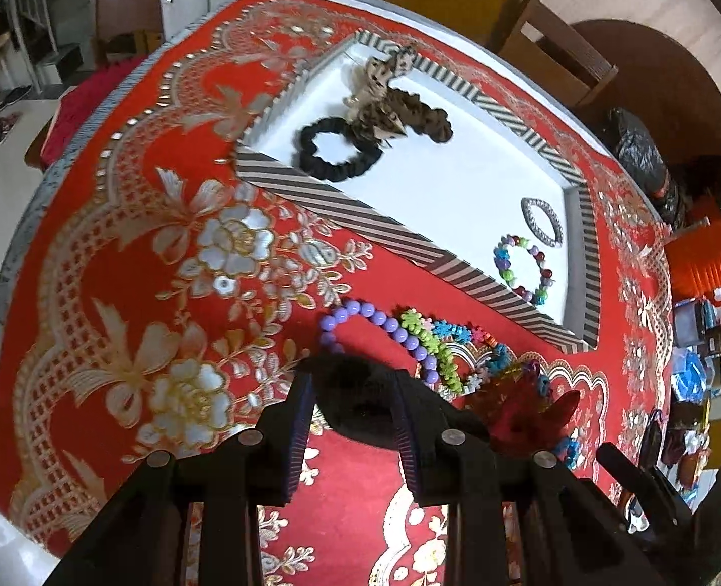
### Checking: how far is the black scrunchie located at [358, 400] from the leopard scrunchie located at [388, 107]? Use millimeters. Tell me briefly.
My estimate is 203 mm.

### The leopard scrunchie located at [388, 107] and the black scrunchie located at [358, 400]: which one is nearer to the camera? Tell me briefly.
The closer one is the black scrunchie.

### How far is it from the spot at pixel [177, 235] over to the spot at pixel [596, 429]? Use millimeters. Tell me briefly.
They're about 439 mm apart.

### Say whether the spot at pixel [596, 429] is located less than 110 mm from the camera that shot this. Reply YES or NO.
NO

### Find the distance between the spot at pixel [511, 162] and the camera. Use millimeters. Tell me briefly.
It's about 299 mm away.

